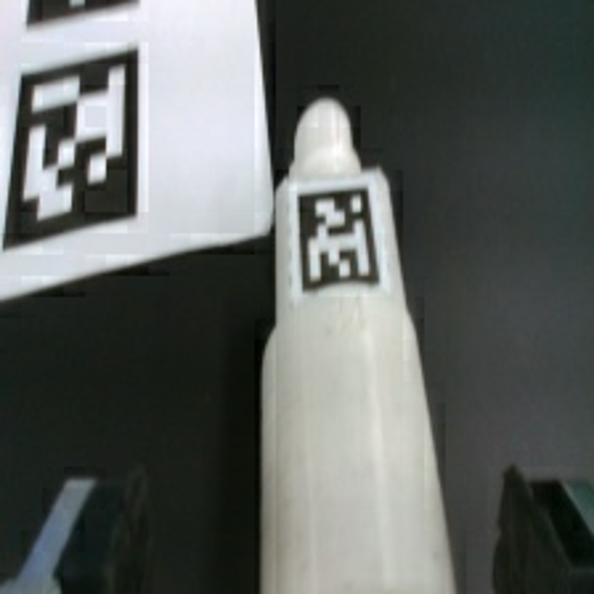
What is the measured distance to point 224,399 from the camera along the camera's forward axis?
132 millimetres

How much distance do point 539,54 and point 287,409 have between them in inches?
5.76

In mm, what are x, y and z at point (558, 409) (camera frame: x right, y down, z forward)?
(80, 21, 131)

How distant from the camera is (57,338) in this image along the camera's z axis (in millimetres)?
138

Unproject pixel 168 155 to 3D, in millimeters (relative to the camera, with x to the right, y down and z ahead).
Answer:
(-50, -29, 158)

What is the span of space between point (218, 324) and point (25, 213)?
76mm

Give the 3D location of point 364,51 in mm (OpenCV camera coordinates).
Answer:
(26, -56, 172)

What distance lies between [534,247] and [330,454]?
0.339 ft

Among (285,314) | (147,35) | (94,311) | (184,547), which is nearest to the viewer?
(285,314)

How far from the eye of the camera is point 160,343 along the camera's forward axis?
0.138 metres

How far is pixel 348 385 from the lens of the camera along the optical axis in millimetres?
87

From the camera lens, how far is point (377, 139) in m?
0.160

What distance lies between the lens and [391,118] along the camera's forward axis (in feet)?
0.535

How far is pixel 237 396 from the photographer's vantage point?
0.132 m

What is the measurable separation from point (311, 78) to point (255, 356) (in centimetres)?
7.1

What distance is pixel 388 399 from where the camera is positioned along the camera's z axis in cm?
8.6

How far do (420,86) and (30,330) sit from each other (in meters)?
0.150

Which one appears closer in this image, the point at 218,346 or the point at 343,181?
the point at 343,181

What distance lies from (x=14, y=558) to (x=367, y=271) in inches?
4.33

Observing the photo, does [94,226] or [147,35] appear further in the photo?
[147,35]

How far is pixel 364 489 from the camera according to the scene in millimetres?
79

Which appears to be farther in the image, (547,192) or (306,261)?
(547,192)

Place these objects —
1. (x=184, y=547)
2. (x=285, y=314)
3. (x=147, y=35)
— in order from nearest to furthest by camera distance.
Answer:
(x=285, y=314)
(x=184, y=547)
(x=147, y=35)
